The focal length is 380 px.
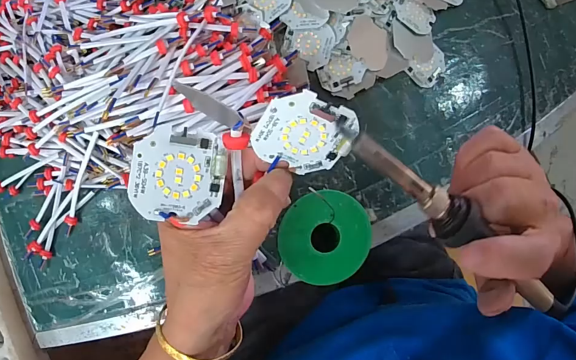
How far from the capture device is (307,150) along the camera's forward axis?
19.1 cm

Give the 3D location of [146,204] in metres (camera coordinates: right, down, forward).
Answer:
(-0.068, 0.013, 0.172)

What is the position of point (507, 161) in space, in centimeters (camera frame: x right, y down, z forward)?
(11.8, -0.4, 17.2)

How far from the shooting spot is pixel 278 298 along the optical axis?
428 millimetres

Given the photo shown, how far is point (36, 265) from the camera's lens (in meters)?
0.33

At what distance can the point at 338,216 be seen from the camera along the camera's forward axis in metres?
0.27

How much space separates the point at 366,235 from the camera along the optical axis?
27.2cm

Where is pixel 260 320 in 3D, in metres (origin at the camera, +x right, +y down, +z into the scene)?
(-0.024, 0.167, 0.425)

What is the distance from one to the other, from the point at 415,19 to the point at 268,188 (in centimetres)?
26.9

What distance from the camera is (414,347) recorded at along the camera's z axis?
0.857 ft

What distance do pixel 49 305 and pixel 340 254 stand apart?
0.30m

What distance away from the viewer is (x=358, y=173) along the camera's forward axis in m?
0.35

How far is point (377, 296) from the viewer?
39.3 centimetres

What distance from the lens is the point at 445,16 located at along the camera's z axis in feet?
1.16

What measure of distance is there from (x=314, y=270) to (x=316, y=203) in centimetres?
4.9
